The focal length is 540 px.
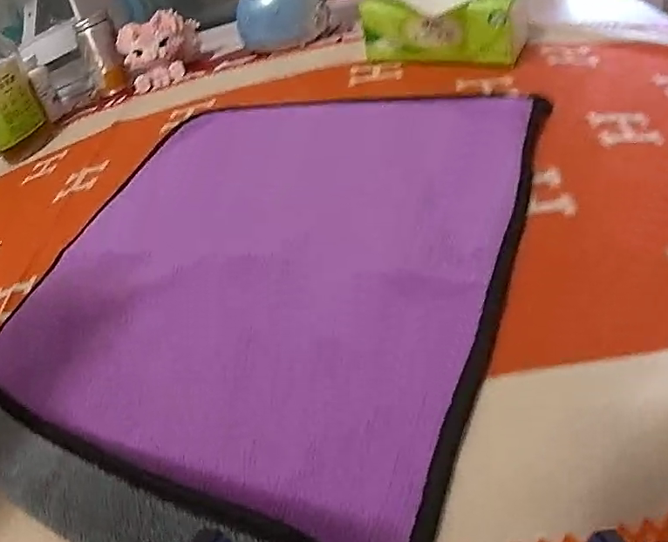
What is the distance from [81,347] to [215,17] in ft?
2.424

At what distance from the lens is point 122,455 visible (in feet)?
0.683

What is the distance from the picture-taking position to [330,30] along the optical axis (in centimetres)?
60.2

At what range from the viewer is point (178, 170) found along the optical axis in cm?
38.3

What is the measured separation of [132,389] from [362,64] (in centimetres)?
37.2

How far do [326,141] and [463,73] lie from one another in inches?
5.98

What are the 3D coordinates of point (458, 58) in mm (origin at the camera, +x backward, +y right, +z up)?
(-434, 100, 190)

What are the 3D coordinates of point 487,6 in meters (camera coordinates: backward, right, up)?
(-0.389, 0.114, 0.224)

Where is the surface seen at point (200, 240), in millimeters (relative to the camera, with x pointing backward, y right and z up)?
(-307, -78, 20)

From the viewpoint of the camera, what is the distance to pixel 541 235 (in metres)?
0.255

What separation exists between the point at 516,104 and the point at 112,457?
0.320 m

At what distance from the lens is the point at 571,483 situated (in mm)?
160

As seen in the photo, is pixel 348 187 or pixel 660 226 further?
pixel 348 187

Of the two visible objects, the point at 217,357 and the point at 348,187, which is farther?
the point at 348,187

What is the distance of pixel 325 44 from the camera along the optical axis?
55.2cm

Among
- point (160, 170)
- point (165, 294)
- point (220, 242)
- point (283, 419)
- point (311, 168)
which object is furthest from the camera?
point (160, 170)

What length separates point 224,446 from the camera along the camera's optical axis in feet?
0.657

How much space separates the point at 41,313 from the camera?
30.2cm

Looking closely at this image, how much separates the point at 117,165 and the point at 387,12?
26.3 cm

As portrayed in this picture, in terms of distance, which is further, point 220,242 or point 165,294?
point 220,242

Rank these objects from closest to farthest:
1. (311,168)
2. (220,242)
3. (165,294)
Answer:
(165,294) < (220,242) < (311,168)

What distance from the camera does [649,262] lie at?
0.747ft

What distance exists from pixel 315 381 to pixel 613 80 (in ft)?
1.178
